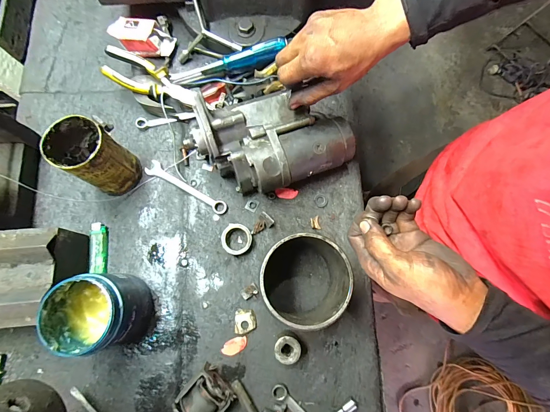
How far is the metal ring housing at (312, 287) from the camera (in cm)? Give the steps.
Edge pixels: (305, 232), (305, 330)
Actual span across the line of sight ≈ 13.0 cm
Span in the image = 330 − 232 = 98 px
Focal length ≈ 290 px
Depth = focal length × actual span ÷ span in the image = 290 × 13.0 ÷ 98 = 38.5 cm
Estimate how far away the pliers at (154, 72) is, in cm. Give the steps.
Edge pixels: (106, 53), (196, 98)
Actual span across the line of sight ≈ 16.1 cm
Span in the image = √((196 − 106)² + (98 − 53)²) = 101 px
Depth = focal length × actual span ÷ span in the image = 290 × 16.1 ÷ 101 = 46.2 cm
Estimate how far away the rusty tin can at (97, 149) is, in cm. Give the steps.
Edge pixels: (46, 130), (141, 178)
Actual span across the line of sight ≈ 15.4 cm
Span in the image = √((141 − 46)² + (178 − 130)²) = 106 px
Depth = focal length × actual span ÷ span in the image = 290 × 15.4 ÷ 106 = 42.1 cm
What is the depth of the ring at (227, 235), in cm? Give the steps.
Edge pixels: (236, 223), (236, 256)
Actual span across the line of sight ≈ 5.0 cm
Span in the image = 256 − 223 = 33 px
Depth = focal length × actual span ÷ span in the image = 290 × 5.0 ÷ 33 = 43.9 cm
